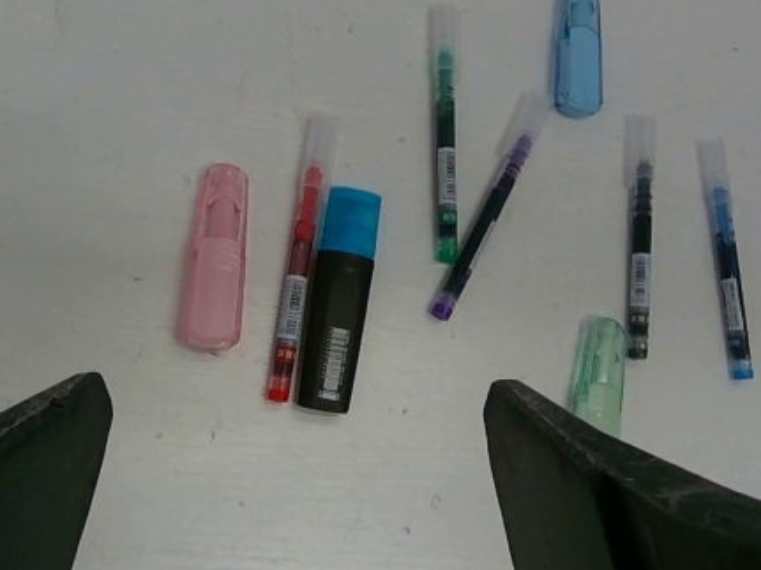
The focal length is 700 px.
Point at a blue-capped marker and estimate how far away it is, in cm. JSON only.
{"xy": [576, 30], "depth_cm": 38.2}
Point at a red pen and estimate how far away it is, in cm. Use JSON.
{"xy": [322, 124], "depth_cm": 34.3}
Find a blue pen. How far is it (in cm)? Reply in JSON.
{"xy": [710, 150], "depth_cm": 41.2}
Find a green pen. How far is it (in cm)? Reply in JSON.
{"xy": [444, 16], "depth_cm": 37.3}
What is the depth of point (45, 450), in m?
0.12
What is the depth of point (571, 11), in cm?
38.6
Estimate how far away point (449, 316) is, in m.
0.34
